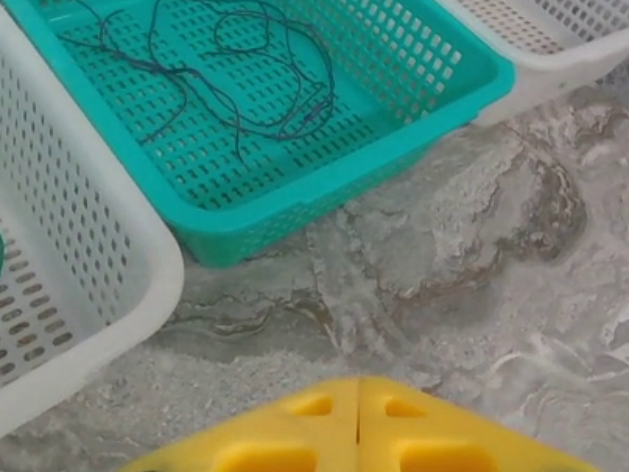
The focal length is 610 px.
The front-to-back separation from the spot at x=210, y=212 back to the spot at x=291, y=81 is 8.4 inches.
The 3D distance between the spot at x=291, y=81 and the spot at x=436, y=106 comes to 5.1 inches.
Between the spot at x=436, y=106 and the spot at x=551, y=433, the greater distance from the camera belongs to the spot at x=436, y=106.
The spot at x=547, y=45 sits 23.6 inches from the camera.
